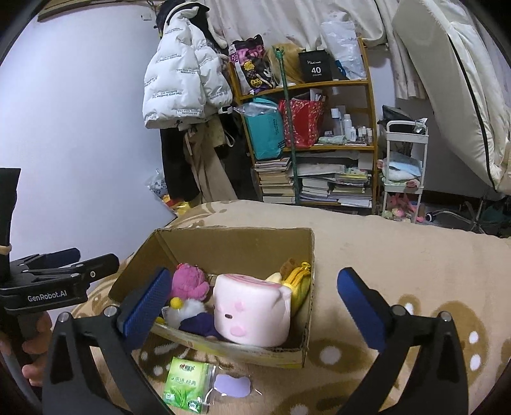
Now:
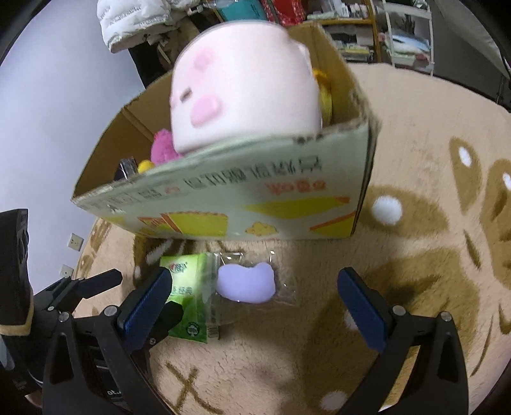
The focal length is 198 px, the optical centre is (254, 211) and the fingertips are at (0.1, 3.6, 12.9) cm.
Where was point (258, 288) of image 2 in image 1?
[240, 390]
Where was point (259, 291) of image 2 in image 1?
[240, 392]
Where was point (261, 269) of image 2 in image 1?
[243, 380]
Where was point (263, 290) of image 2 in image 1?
[243, 391]
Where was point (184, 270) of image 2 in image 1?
[192, 371]
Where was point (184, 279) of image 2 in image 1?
[191, 376]
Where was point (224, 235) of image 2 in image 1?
[222, 356]
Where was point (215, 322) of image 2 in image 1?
[209, 403]
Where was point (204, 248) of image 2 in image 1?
[204, 357]
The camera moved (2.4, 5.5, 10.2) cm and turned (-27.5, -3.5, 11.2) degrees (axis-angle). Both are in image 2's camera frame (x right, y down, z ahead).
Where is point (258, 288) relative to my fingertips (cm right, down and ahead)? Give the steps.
In image 1: (240, 390)
Lens distortion: too large to triangulate
Depth by eye ≈ 13.2 cm
Right of the camera ≈ 0.3 cm
Down from the camera ≈ 5.4 cm
Offset = (right, down, depth) - fingertips = (0.3, 5.4, 13.2) - (0.1, 3.6, 12.9) = (0.2, 1.8, 0.3) cm
Between the fingers? maybe
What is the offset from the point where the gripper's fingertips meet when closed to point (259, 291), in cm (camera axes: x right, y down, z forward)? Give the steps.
In image 1: (240, 392)
Lens distortion: too large to triangulate
Depth by eye ≈ 13.1 cm
Right of the camera ≈ 0.3 cm
Down from the camera ≈ 5.6 cm
Offset = (right, down, depth) - fingertips = (0.3, 5.6, 13.1) - (0.1, 3.6, 12.9) = (0.2, 2.0, 0.2) cm
Between the fingers? no
